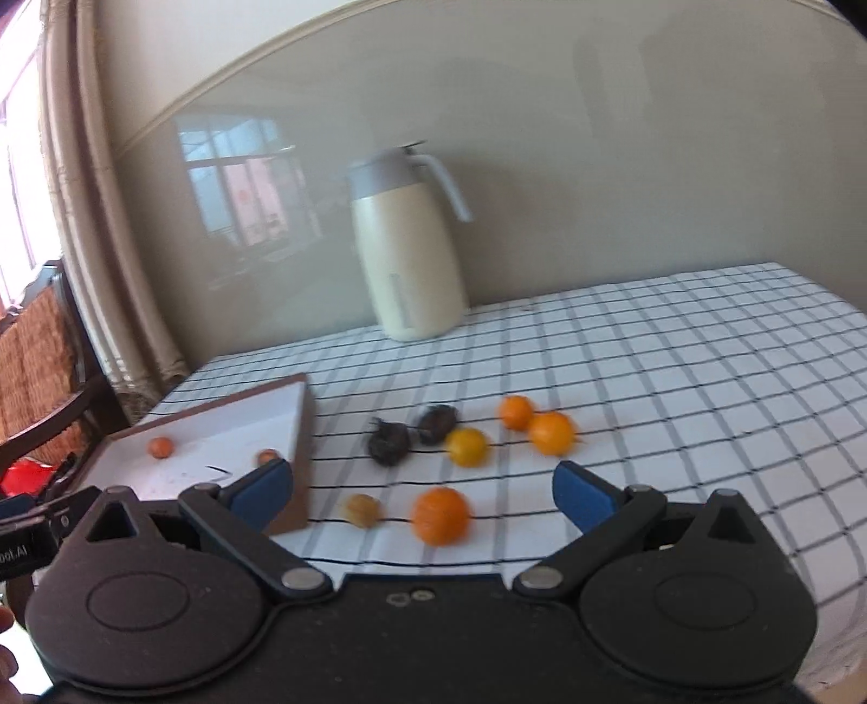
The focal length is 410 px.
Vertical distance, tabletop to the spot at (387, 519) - 0 cm
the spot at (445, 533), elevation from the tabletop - 2 cm
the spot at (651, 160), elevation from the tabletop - 19 cm
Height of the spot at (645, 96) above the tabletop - 29 cm
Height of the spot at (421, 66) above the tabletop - 40 cm
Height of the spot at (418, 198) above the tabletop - 19 cm
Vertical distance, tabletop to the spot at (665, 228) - 8 cm
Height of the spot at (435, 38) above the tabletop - 44 cm
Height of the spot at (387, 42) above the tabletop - 46 cm
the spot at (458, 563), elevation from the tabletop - 0 cm
